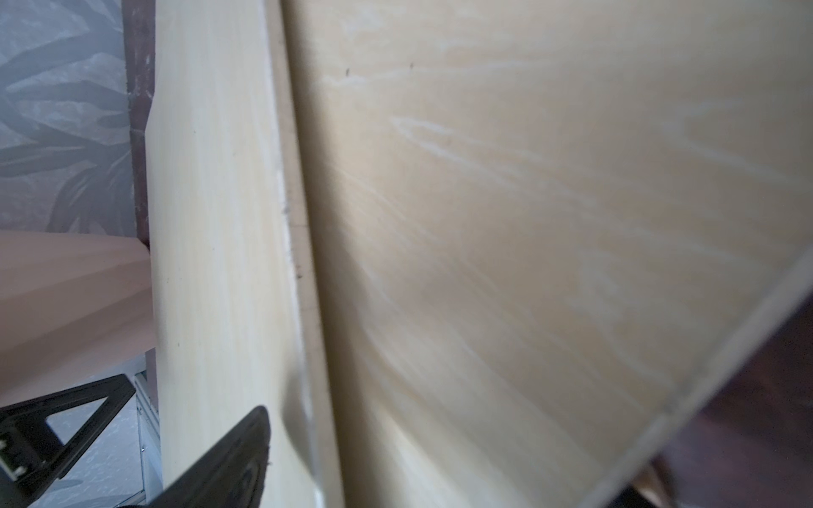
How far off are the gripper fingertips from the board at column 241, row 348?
About 7.6 centimetres
